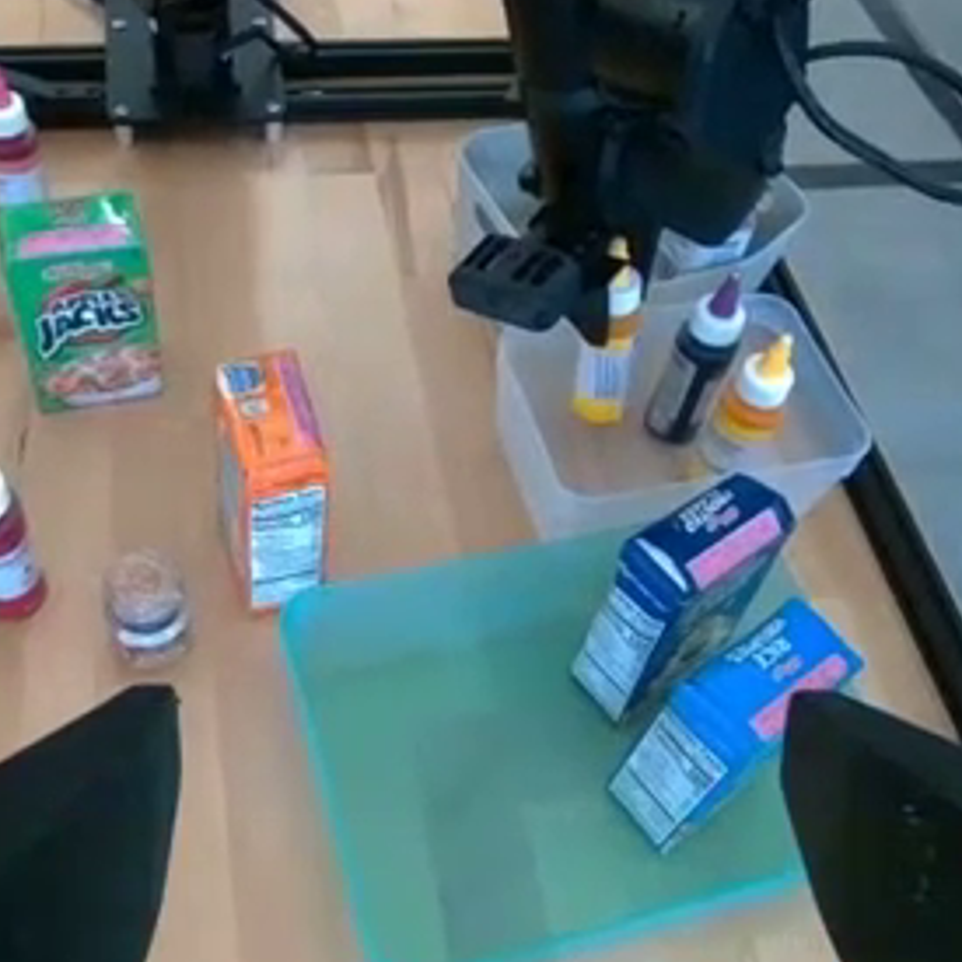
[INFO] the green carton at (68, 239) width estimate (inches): 2.9
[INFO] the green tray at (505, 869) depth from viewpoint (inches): 21.0
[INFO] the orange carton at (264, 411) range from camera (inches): 20.4
